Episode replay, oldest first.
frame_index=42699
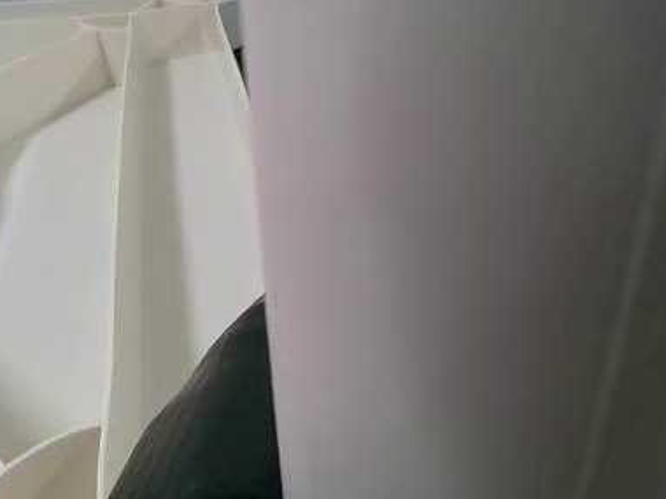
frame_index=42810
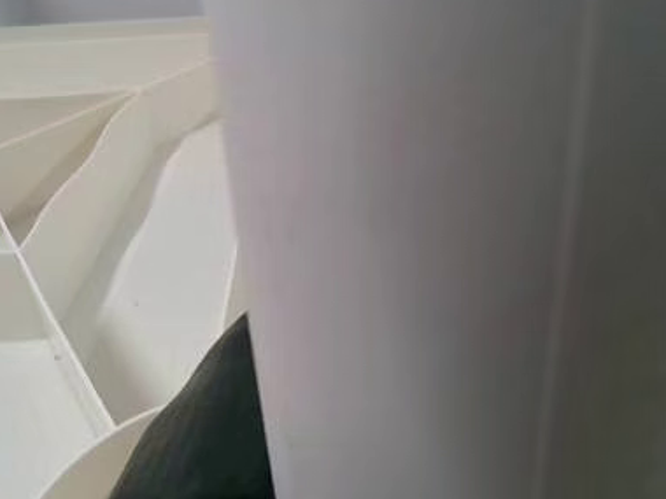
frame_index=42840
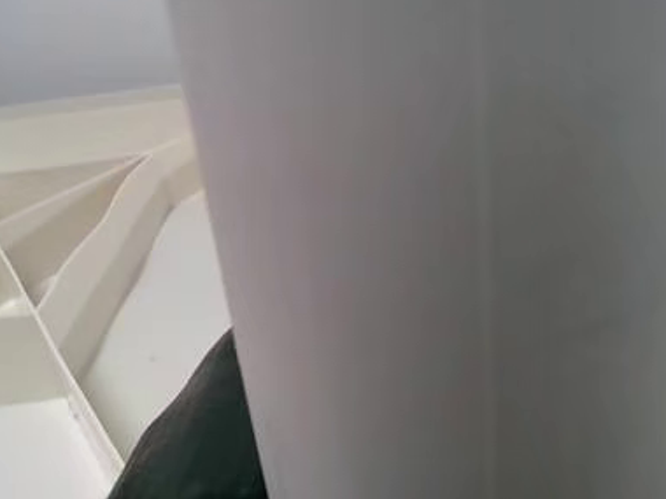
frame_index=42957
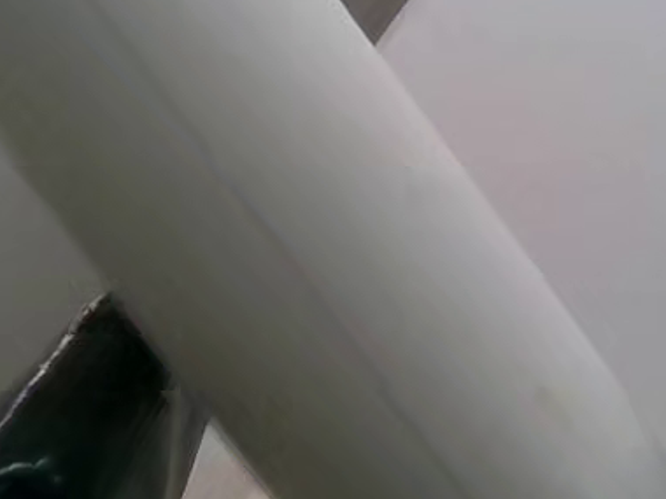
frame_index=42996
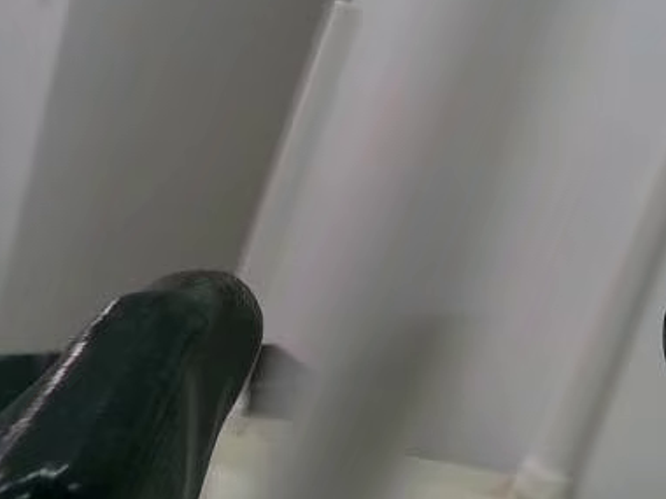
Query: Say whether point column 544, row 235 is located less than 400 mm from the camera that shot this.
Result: No.
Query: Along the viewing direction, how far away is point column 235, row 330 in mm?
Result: 95 mm, roughly.
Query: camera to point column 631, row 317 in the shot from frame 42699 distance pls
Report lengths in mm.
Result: Depth: 47 mm.
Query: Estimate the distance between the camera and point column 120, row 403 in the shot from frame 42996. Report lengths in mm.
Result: Close to 65 mm.
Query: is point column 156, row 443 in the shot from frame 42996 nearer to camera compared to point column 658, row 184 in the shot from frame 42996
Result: Yes.
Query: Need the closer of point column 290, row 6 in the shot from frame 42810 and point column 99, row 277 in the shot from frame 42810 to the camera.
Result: Point column 290, row 6 in the shot from frame 42810.
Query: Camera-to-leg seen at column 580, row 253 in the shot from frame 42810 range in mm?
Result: Estimated at 45 mm.
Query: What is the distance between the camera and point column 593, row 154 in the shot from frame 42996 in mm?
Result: 710 mm, roughly.
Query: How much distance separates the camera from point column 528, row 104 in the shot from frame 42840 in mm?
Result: Close to 44 mm.
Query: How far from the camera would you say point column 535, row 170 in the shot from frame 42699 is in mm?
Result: That's 44 mm.
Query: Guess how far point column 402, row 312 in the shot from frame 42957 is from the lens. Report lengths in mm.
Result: About 61 mm from the camera.
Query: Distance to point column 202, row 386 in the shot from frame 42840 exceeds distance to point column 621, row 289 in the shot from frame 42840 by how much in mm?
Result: 22 mm.
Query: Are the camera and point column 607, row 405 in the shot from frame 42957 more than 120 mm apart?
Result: No.
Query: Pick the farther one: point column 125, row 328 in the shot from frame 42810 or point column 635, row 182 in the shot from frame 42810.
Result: Point column 125, row 328 in the shot from frame 42810 sits farther back.
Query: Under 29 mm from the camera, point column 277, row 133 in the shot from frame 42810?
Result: No.
